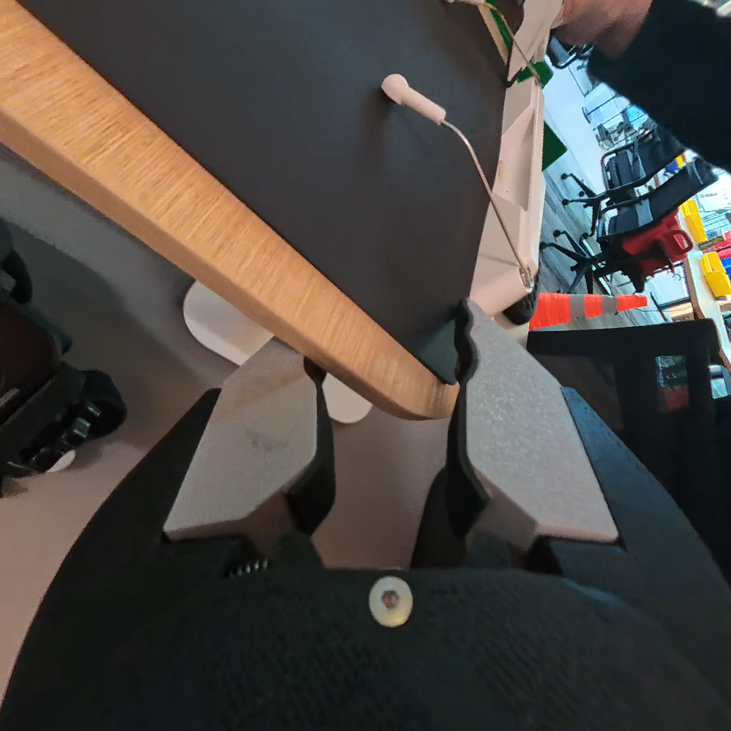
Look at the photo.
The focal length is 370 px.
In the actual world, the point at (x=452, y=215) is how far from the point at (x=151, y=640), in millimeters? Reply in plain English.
Measured in 3D, the distance from the point at (x=452, y=215) to the point at (x=151, y=640) is 157 millimeters.
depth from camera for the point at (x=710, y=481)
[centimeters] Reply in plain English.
The z-distance from the camera to the point at (x=710, y=481) is 34.9 centimeters.
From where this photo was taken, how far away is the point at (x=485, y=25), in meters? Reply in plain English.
The point at (x=485, y=25) sits 0.242 meters from the camera.
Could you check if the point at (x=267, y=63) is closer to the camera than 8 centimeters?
no
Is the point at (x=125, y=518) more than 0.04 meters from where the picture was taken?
yes
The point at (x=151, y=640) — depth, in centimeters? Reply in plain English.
Looking through the camera, the point at (x=151, y=640) is about 5.1 centimeters away.
